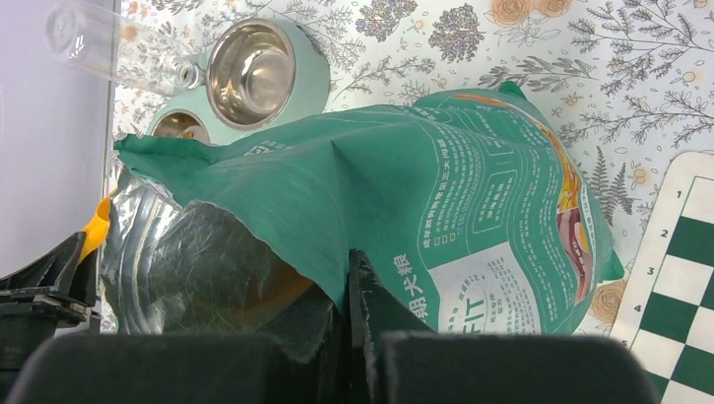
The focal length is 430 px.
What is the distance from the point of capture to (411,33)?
19.25 inches

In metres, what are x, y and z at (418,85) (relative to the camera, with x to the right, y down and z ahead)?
(0.069, -0.133, 0.486)

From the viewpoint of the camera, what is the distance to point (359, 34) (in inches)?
20.22

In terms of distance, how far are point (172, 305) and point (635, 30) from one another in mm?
459

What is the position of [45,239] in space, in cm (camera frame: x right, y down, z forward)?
(-52.9, 6.4, 70.8)

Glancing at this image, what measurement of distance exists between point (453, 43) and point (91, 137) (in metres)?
0.655

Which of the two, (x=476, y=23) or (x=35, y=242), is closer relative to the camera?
(x=476, y=23)

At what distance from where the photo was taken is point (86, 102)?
29.21 inches

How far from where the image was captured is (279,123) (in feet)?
1.672

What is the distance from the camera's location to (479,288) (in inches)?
7.13

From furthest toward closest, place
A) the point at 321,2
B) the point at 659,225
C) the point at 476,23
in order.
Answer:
the point at 321,2 → the point at 476,23 → the point at 659,225

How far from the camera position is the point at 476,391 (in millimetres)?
31

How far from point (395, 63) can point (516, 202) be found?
0.341 m

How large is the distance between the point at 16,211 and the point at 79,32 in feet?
1.367

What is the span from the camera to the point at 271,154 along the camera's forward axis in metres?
0.136

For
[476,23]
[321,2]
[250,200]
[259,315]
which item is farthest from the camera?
[321,2]

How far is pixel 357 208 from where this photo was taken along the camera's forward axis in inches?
5.73

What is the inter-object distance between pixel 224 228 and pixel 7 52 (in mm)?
710

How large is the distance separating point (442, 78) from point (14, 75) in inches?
25.16

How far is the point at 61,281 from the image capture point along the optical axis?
0.458m

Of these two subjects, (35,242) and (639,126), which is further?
(35,242)

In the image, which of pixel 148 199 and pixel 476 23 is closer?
pixel 148 199

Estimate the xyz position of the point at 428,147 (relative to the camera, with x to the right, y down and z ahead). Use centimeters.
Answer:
(2.7, -2.1, 16.4)
